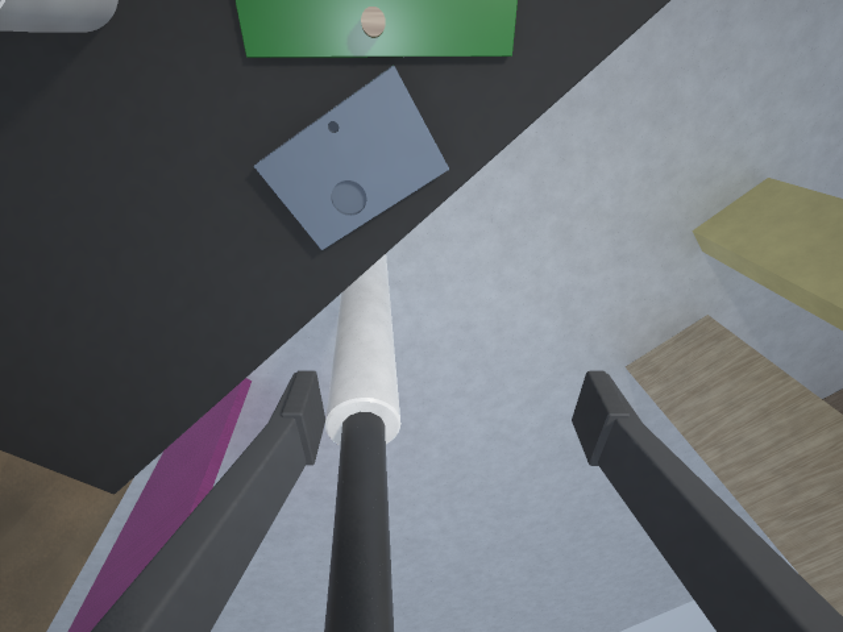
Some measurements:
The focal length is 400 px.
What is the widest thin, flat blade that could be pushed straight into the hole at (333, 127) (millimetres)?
8 mm
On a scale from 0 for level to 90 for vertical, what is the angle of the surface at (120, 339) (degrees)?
0 deg
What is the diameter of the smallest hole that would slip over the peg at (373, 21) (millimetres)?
16 mm
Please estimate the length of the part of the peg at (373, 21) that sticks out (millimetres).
21 mm
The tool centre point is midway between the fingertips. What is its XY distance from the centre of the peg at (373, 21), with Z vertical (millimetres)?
121 mm
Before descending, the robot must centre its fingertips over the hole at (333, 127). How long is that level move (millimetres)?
76 mm
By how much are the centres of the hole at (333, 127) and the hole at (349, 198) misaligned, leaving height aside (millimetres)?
54 mm
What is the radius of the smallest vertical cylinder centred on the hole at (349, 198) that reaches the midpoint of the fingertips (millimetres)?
44 mm
